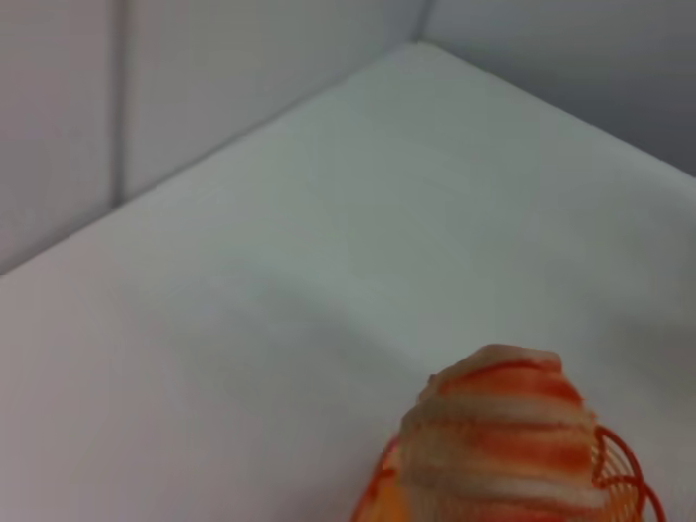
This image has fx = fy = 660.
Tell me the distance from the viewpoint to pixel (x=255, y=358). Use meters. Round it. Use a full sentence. Pixel (x=255, y=358) sits 0.37m from the camera.
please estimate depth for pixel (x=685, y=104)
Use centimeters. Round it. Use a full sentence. Pixel (x=685, y=104) sits 61cm from the camera.
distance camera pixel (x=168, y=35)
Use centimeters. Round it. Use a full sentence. From the lens, pixel (x=168, y=35) is about 36cm away.
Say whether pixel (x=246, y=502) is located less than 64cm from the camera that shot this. Yes.
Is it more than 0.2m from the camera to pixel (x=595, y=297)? Yes.
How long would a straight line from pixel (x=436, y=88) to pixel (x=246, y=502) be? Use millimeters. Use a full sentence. As the crow flies, pixel (x=436, y=88) to pixel (x=246, y=502) is 441mm.
